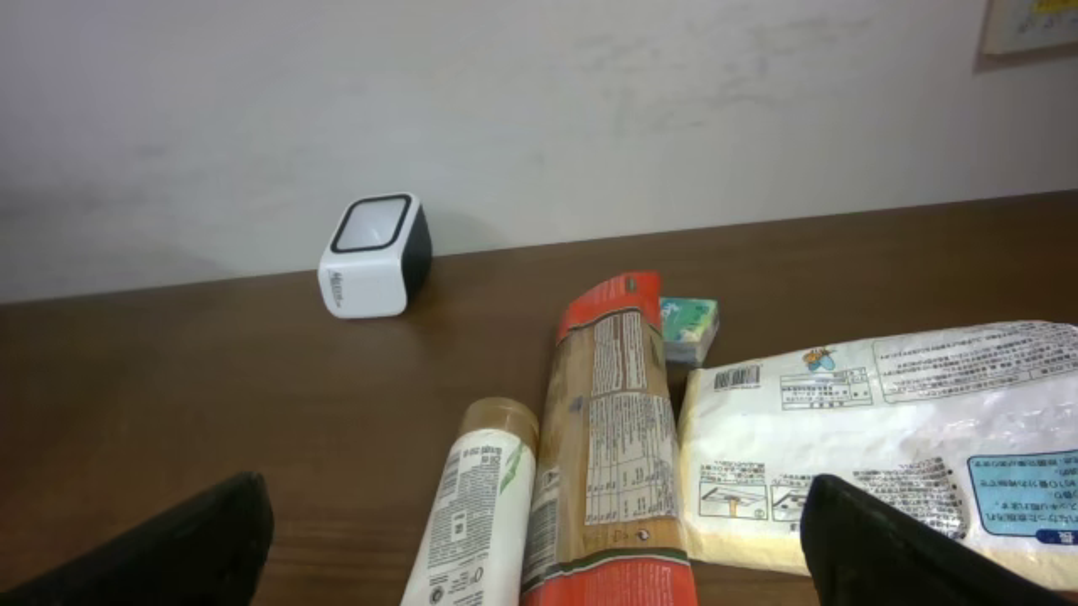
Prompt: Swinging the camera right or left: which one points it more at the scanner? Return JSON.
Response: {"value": "left"}

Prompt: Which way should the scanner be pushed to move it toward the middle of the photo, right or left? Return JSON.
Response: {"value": "right"}

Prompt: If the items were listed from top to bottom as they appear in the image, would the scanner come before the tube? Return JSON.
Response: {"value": "yes"}

